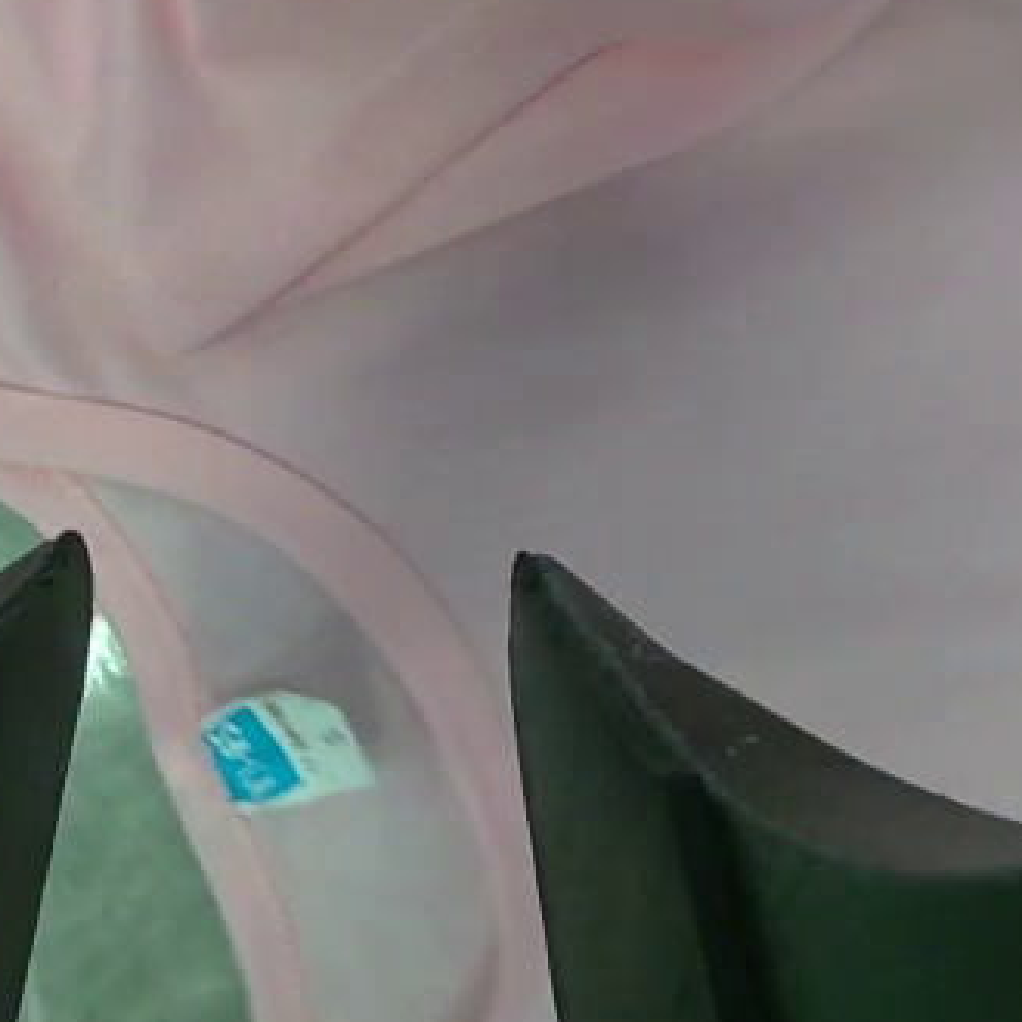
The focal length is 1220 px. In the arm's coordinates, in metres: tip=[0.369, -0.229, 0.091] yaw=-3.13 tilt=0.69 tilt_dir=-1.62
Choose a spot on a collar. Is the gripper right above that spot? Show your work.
Collar: at (289, 534)
Spot straight below the gripper: (296, 446)
Offset right in the image ≈ -0.001 m
Offset up in the image ≈ -0.017 m
Image right, in the arm's axes = (cos(yaw), sin(yaw)) = (cos(-3.13), sin(-3.13)) = (-1.000, -0.012)
Image up, in the arm's axes = (-sin(yaw), cos(yaw)) = (0.012, -1.000)
Move = offset right × image right + offset up × image up = -0.001 × (-1.000, -0.012) + (-0.017) × (0.012, -1.000) = (0.001, 0.017) m
New position = tip + move = (0.369, -0.229) + (0.001, 0.017) = (0.370, -0.212) m
Distance to move = √(0.001² + 0.017²) = 0.017 m
Lined up (within 0.02 m)? 0.017 < 0.02, so yes
